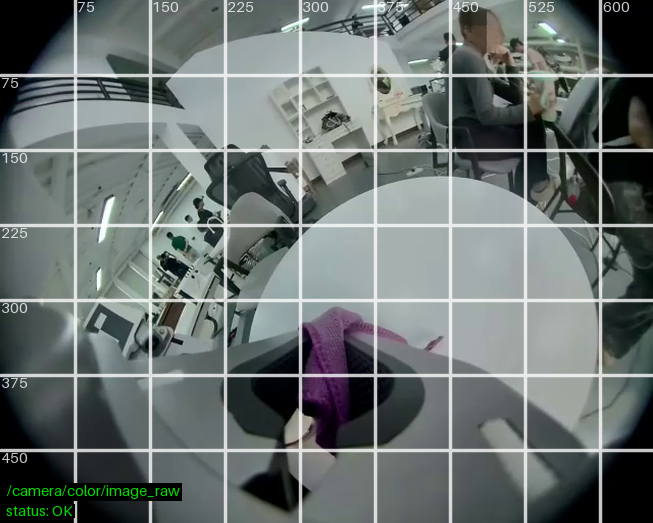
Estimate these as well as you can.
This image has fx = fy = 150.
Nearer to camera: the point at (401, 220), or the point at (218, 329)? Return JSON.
{"estimate": "point at (401, 220)"}
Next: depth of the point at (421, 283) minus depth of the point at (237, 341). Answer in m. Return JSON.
{"estimate_m": -1.08}
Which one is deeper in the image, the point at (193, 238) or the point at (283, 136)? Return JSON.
{"estimate": "point at (193, 238)"}
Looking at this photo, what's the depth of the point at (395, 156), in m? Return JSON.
{"estimate_m": 2.09}
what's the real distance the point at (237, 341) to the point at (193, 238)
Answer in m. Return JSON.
{"estimate_m": 4.26}
